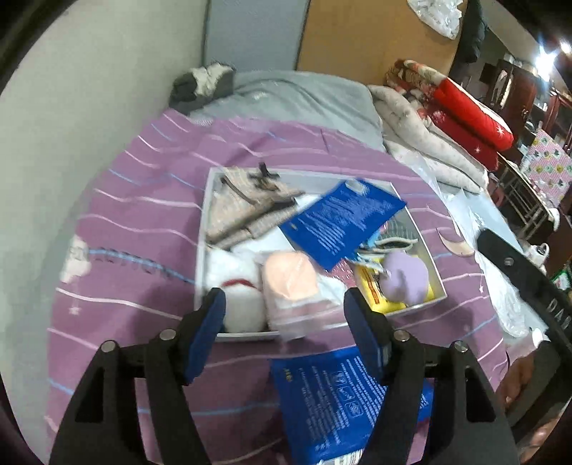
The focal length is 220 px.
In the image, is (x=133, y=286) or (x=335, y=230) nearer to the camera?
(x=133, y=286)

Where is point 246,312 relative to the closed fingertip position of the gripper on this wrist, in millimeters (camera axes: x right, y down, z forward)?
(-29, 26, 36)

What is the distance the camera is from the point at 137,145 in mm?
262

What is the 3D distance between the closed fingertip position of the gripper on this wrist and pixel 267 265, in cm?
6.9

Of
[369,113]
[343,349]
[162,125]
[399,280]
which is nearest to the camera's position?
[343,349]

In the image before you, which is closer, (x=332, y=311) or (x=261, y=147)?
(x=332, y=311)

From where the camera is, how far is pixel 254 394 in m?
0.139

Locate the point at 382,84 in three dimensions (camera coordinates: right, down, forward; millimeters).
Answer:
(475, -722, 792)

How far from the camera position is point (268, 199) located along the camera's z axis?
223 millimetres

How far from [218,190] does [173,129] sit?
0.689 feet

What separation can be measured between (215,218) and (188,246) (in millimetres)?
42

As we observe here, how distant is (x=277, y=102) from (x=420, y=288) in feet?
1.845

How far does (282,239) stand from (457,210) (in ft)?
1.399

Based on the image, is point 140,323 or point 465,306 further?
point 465,306

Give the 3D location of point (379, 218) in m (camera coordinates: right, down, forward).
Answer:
(0.103, -0.019, 0.220)

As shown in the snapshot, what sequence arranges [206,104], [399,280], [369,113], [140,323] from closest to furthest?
1. [140,323]
2. [399,280]
3. [206,104]
4. [369,113]

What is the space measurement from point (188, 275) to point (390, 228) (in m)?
0.228

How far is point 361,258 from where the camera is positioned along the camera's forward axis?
0.770 feet

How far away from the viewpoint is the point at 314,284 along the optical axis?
0.635ft

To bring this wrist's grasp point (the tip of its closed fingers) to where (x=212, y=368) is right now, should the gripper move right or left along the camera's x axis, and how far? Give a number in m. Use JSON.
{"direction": "left", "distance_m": 0.056}

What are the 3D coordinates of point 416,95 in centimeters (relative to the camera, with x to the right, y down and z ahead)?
(48.9, -51.4, 57.2)

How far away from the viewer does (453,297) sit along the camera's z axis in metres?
0.224

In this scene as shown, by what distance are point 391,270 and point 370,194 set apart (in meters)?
0.095

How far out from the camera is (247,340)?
161 mm

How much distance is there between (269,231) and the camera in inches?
10.01

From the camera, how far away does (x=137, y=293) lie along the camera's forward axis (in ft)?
0.487

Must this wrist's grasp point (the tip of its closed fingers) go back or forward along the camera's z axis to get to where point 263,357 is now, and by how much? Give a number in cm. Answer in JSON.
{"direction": "forward", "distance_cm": 3.1}
